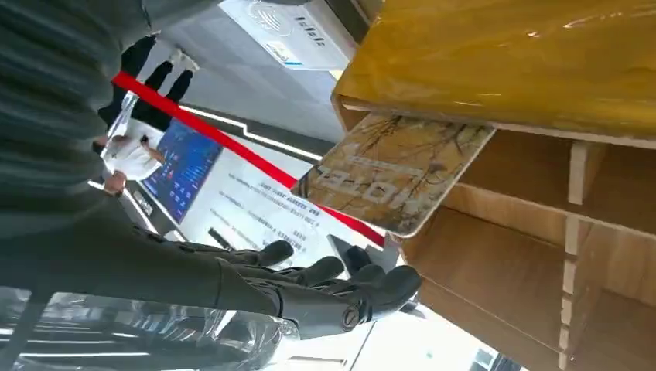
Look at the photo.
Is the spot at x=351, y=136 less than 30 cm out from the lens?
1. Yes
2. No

1

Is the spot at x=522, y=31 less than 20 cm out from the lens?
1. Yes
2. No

1

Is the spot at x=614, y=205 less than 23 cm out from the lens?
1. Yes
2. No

1

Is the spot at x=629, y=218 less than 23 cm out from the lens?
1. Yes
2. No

1

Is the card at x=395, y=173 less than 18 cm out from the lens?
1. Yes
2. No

1

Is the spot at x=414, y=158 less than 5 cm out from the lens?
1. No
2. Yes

1

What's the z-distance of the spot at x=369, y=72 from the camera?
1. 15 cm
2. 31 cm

1

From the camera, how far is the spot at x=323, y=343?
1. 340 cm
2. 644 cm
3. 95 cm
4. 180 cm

1

